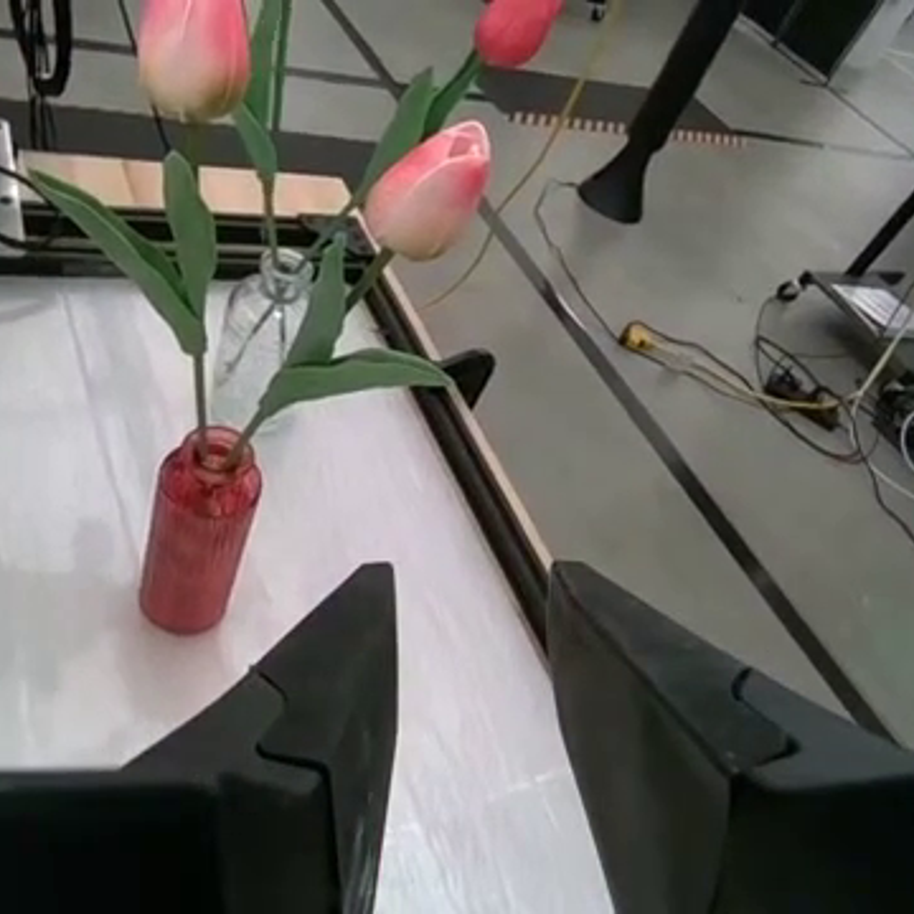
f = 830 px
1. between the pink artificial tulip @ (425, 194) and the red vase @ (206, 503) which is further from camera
red vase
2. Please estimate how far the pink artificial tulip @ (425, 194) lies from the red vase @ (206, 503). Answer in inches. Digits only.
8.3
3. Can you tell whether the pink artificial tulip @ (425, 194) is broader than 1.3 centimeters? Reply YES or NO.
YES
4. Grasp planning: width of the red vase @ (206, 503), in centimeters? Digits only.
4.7
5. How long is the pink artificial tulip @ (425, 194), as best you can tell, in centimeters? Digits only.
4.4
